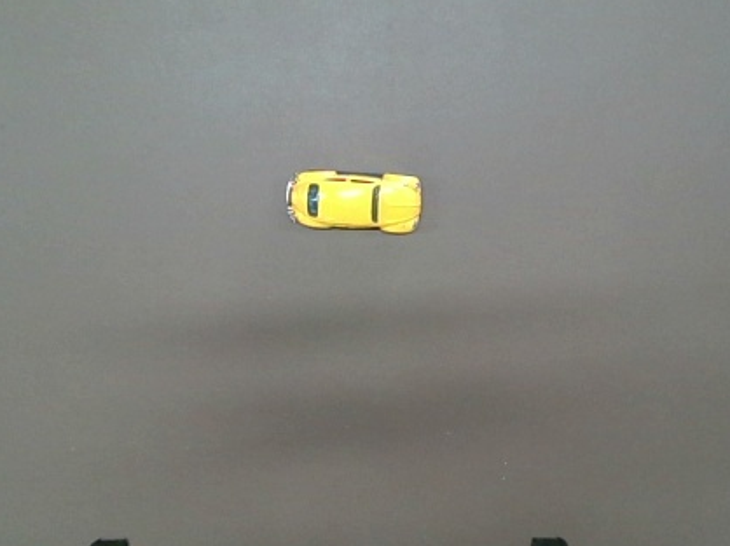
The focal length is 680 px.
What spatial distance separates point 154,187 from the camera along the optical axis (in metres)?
0.56

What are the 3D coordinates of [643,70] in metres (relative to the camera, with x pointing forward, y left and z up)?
(0.552, -0.228, 0.166)

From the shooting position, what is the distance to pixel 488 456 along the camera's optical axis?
615 millimetres

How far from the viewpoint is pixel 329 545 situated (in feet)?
2.06

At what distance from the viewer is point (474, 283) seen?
584mm

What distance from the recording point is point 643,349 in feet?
1.96

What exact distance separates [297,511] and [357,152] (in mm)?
332

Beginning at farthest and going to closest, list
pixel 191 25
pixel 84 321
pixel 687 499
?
pixel 687 499
pixel 84 321
pixel 191 25

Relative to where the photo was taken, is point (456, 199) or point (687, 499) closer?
point (456, 199)

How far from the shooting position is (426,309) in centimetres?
58.8

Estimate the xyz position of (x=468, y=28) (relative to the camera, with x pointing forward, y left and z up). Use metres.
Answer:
(0.545, -0.083, 0.195)

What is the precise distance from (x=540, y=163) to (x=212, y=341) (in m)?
0.32

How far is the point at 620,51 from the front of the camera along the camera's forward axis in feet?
1.80

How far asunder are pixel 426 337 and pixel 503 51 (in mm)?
247

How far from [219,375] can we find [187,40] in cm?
28.1

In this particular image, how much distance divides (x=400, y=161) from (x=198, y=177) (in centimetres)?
16.8

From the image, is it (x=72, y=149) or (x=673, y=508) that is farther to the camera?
(x=673, y=508)

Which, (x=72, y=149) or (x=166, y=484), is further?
(x=166, y=484)

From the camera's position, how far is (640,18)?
0.54m

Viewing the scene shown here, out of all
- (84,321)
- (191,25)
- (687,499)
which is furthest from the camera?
(687,499)

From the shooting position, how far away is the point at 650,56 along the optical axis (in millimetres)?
550

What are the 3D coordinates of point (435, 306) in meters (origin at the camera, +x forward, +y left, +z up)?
(0.588, -0.062, -0.029)

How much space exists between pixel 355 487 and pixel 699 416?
1.060 feet
